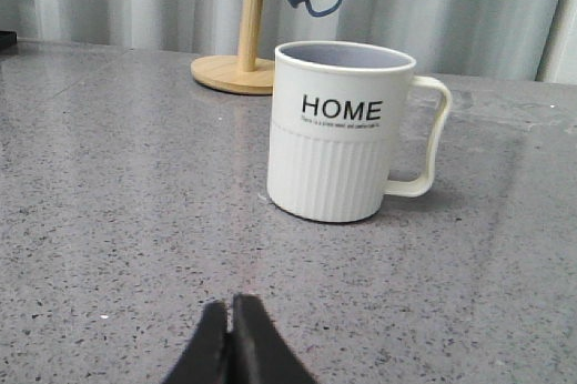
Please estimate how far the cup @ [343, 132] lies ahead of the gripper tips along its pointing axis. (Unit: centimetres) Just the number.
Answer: 20.2
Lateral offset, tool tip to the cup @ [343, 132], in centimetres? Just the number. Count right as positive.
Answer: 6.1
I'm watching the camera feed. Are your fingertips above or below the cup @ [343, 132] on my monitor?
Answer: below
